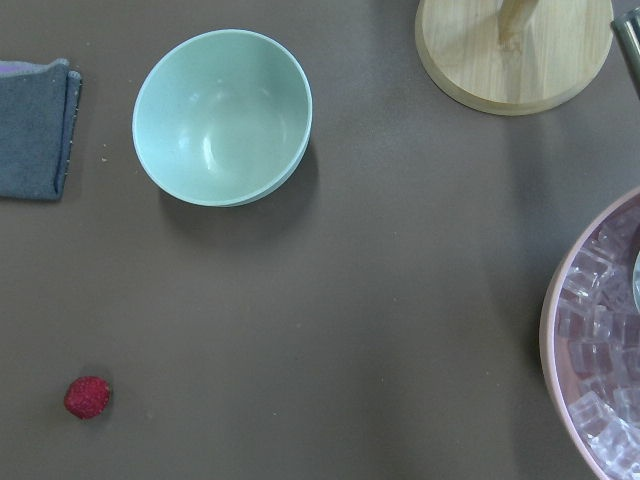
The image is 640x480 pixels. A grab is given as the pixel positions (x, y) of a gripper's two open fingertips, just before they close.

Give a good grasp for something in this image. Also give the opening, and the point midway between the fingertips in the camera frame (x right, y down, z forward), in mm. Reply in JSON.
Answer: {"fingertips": [[57, 397], [135, 388]], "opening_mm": 66, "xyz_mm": [-176, 121, 361]}

